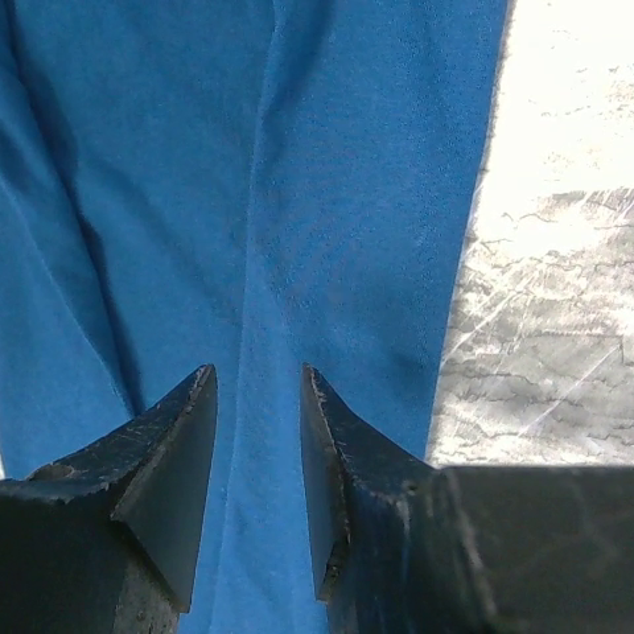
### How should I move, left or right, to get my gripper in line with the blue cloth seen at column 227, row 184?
Left

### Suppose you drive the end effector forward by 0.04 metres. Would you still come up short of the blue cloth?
Yes

